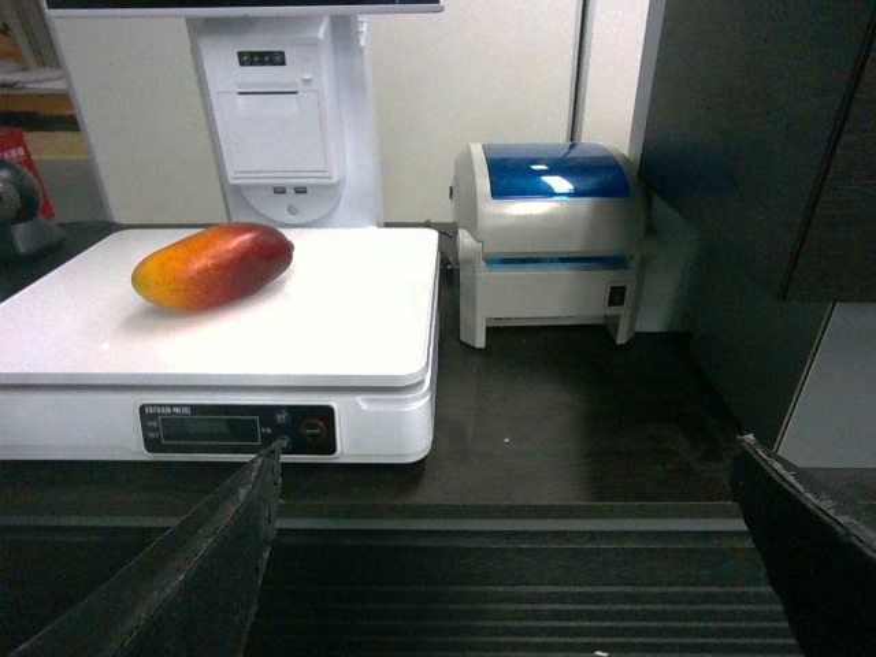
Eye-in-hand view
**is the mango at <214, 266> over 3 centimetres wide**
yes

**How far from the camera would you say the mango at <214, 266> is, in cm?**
roughly 40 centimetres

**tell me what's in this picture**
a red-orange mango sits on a white weighing scale on a dark counter, with a white machine with a shiny blue curved top behind it and dark gripper fingers at the bottom edges.

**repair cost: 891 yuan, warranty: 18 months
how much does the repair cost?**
the repair costs 891 yuan.

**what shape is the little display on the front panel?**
a long, thin rectangle

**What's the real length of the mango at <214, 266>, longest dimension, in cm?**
roughly 12 centimetres

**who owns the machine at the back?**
i can't tell who owns it from a photo.

